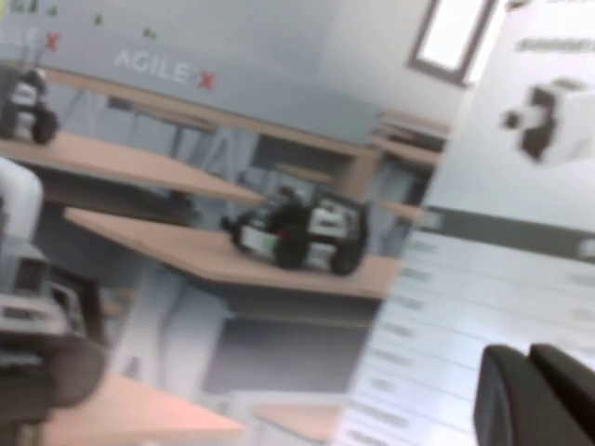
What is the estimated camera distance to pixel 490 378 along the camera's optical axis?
0.109m

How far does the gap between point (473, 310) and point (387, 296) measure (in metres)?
0.024

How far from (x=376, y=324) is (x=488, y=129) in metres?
0.062

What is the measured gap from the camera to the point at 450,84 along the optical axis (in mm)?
160

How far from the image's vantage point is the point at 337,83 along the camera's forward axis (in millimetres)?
178

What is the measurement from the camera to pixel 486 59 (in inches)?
6.14

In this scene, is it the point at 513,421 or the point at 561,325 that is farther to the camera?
the point at 561,325

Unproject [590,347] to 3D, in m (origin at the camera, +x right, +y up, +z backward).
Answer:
(0.071, -0.027, -0.136)

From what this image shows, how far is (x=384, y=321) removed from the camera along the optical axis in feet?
0.531

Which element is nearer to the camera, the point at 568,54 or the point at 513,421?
the point at 513,421

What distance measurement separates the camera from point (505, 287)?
0.147m

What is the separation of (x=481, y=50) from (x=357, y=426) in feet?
0.365

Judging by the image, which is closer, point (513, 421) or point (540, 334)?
point (513, 421)

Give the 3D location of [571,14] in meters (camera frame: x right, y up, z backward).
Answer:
(0.071, 0.057, -0.146)

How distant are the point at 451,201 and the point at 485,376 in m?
0.058

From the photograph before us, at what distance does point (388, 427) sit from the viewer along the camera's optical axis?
0.158 metres

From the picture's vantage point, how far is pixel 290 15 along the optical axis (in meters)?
0.190

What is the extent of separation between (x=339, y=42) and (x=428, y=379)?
0.106m

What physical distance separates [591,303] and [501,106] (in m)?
0.056

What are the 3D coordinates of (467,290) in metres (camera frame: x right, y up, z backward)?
(0.046, -0.015, -0.152)

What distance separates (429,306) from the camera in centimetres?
15.6
